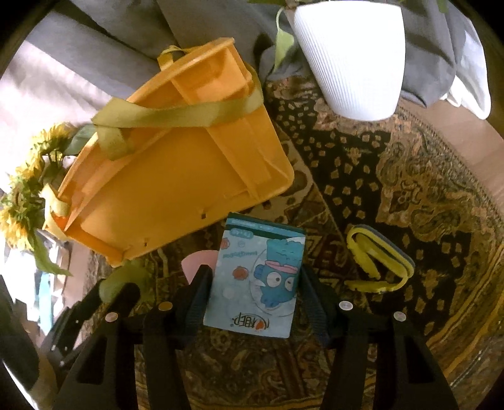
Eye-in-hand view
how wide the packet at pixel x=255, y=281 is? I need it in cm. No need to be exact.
5cm
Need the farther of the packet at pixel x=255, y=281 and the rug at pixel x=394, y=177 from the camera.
the rug
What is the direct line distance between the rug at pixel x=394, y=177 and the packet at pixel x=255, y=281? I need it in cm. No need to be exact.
16cm
